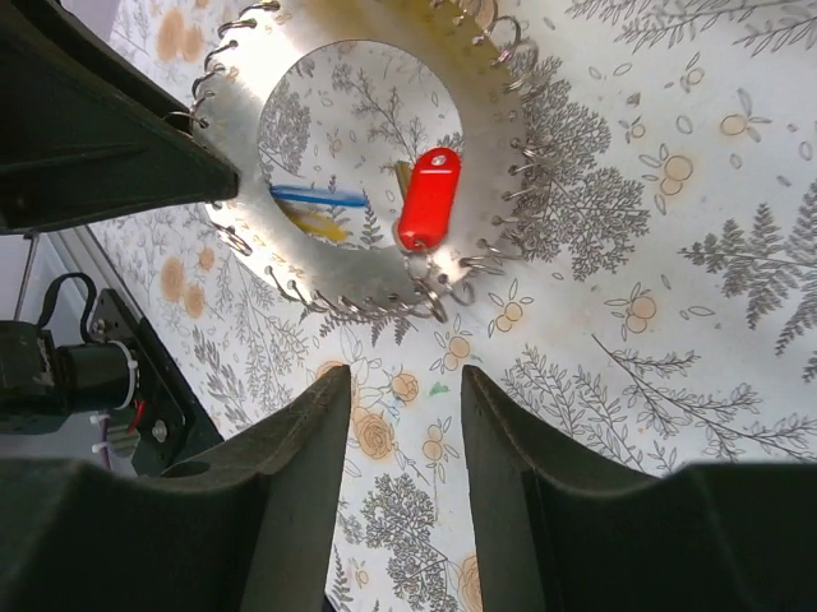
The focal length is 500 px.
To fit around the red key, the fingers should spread 0.8 inches.
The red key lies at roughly 8.3 inches from the camera.
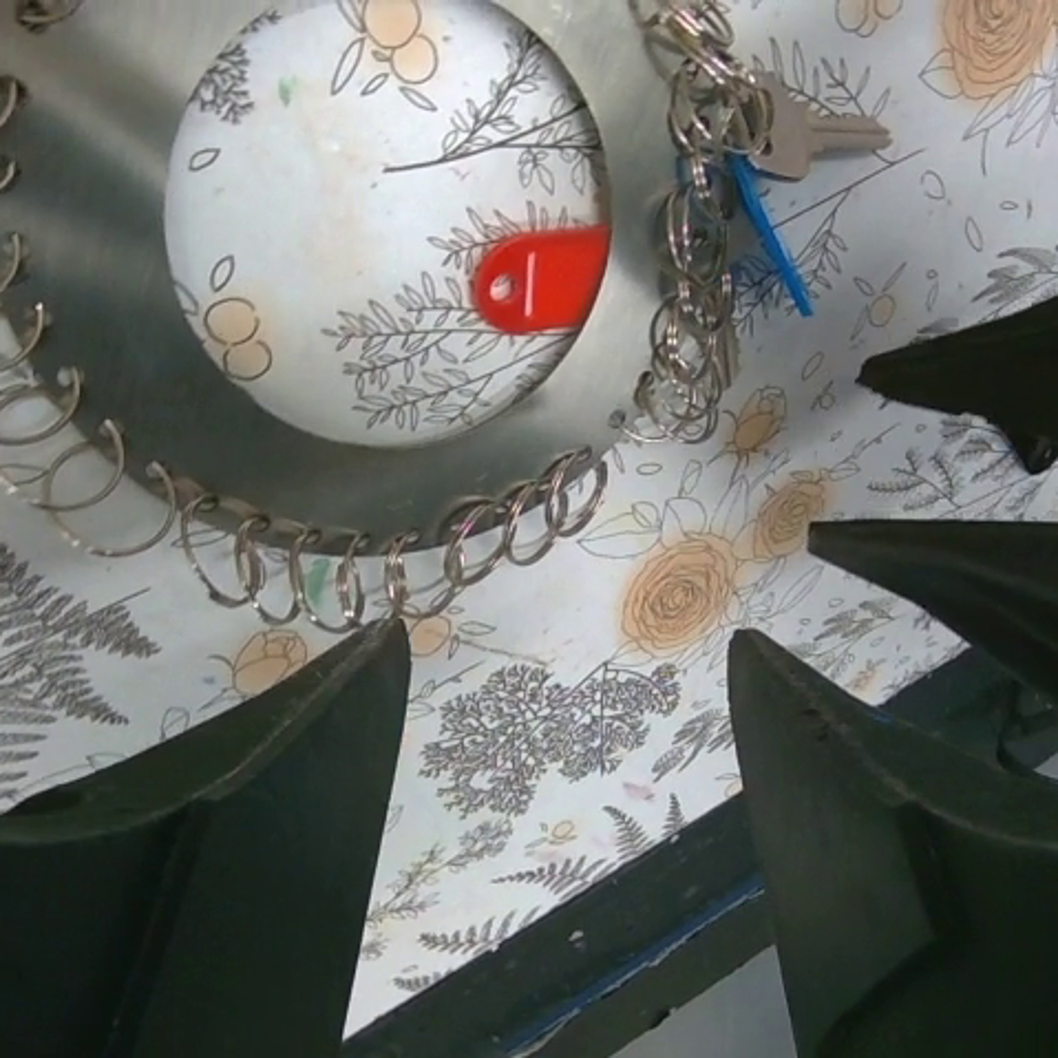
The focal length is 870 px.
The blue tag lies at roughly 7.5 inches from the camera.
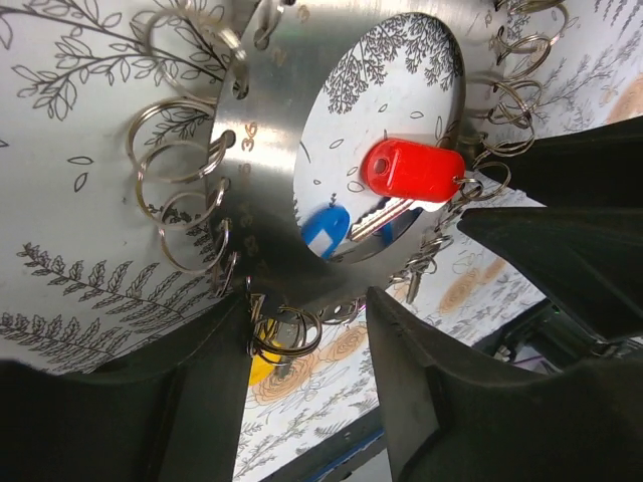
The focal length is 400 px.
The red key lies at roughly 5.9 inches from the camera.
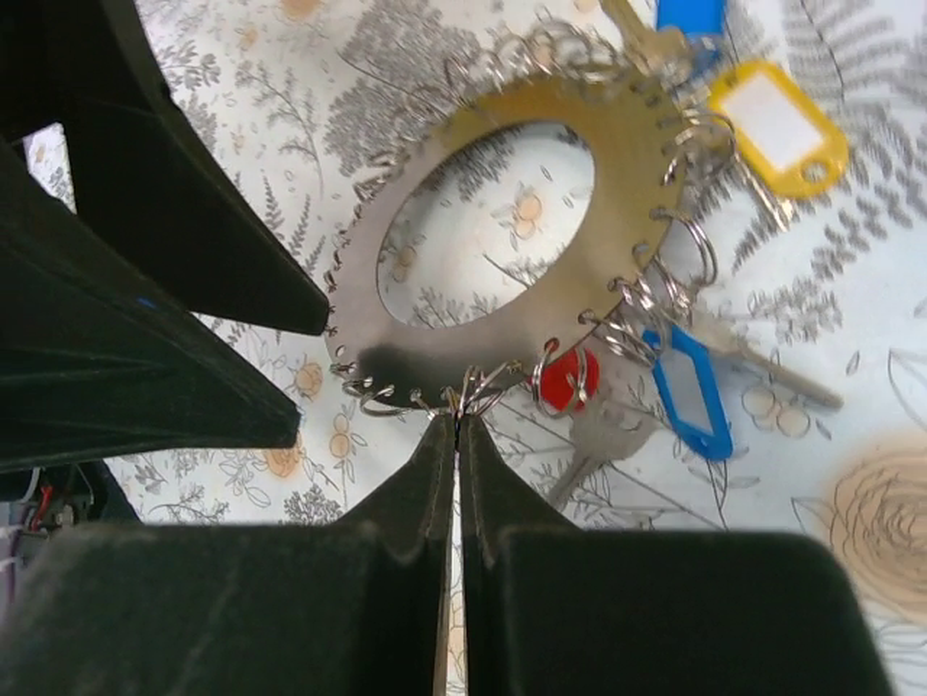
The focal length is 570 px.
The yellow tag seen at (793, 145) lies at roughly 6.5 inches from the camera.
